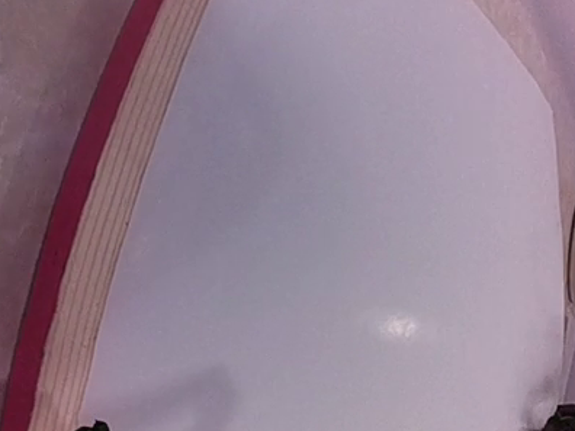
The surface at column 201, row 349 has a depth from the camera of 16.5 centimeters.
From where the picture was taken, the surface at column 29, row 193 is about 12.8 centimeters away.
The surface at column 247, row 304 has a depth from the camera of 18.2 centimeters.
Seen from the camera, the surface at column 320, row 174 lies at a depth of 21.0 centimeters.
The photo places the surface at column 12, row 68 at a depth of 12.1 centimeters.
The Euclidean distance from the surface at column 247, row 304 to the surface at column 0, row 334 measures 8.7 centimeters.
